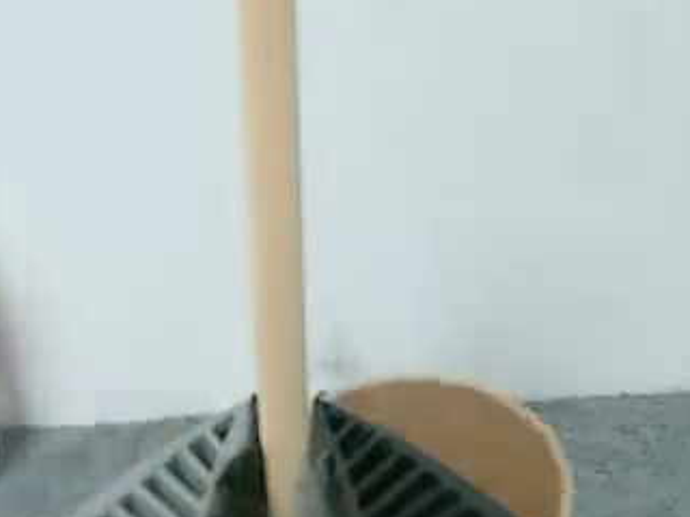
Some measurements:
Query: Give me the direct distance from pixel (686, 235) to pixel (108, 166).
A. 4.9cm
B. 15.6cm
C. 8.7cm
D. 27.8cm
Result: D. 27.8cm
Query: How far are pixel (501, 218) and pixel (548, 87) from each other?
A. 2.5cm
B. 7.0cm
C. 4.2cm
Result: B. 7.0cm
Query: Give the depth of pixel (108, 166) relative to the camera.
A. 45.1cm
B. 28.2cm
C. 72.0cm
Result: A. 45.1cm
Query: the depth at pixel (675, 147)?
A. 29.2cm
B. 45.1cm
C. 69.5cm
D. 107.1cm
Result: B. 45.1cm
